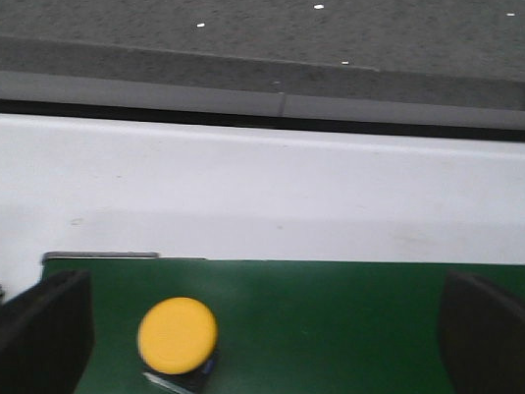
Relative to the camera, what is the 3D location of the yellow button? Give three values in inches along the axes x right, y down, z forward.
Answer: (-1.8, 2.7, 9.6)
